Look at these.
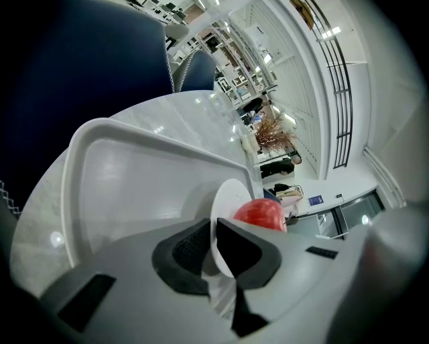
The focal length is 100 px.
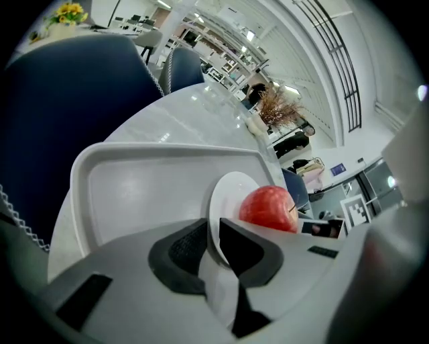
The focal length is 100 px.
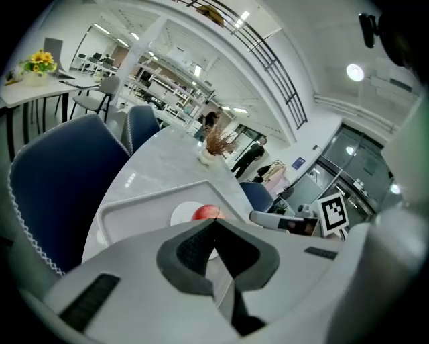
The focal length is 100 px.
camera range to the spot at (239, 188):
73 centimeters
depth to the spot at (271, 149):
394 centimeters
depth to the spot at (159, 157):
37 centimeters
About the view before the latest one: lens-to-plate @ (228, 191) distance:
16 centimeters
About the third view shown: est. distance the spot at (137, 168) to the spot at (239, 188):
64 centimeters
